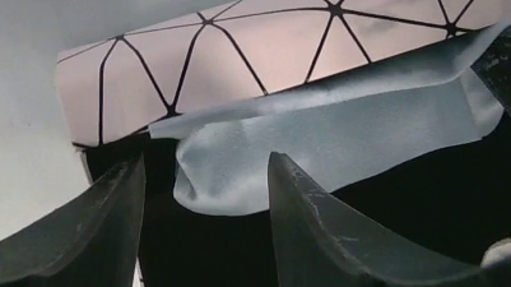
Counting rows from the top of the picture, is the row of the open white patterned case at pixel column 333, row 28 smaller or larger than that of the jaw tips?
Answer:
Smaller.
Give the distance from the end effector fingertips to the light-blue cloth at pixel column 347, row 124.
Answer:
55 mm.
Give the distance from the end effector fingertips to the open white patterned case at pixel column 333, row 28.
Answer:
52 mm.
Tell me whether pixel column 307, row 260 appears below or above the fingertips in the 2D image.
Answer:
Below.
